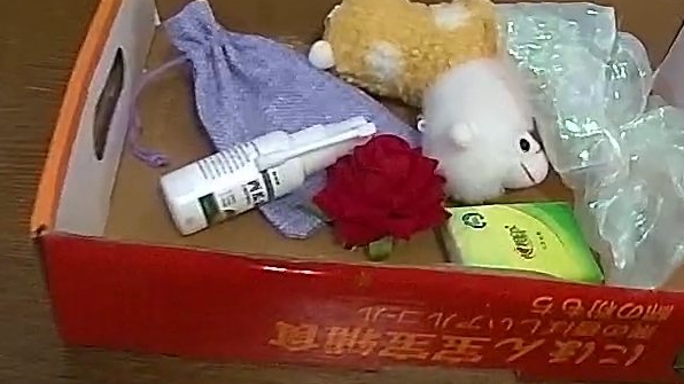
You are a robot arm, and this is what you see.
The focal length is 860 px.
Which way would a fan aimed from the lilac drawstring pouch at pixel (251, 89) at the red fabric rose at pixel (383, 189) push the air, left or right as seen by the camera?
=> Right
Rotating the picture 90 degrees counterclockwise, which would sit farther right, the tan plush toy at pixel (406, 32) or the red fabric rose at pixel (383, 189)?
=> The red fabric rose
Viewed from the camera, which direction does the lilac drawstring pouch at pixel (251, 89) move if it trades places with the red fabric rose at pixel (383, 189): right or left?
=> Right
Pushing the tan plush toy at pixel (406, 32) in a straight line until it touches the white spray bottle at pixel (263, 181): which way does the tan plush toy at pixel (406, 32) travel in the camera's view, left or right?
=> Left
